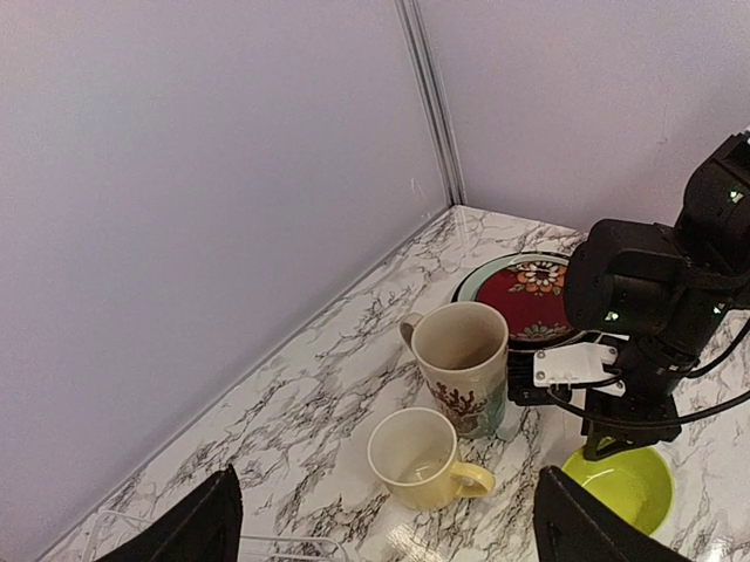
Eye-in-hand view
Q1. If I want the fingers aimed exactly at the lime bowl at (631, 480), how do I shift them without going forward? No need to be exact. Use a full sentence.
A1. Lining up the fingers on the lime bowl means moving them 244 millimetres right and 213 millimetres down.

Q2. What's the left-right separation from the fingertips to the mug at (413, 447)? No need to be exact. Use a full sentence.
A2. The side offset from the fingertips to the mug at (413, 447) works out to 29 millimetres right.

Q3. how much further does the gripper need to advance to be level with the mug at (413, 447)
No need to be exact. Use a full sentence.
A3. The remaining forward travel before the fingers are even with the mug at (413, 447) is 217 millimetres.

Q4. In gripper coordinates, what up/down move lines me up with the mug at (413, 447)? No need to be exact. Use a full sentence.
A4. The TCP, moving up or down in the gripper's frame to center on the mug at (413, 447), needs to go 220 millimetres down.

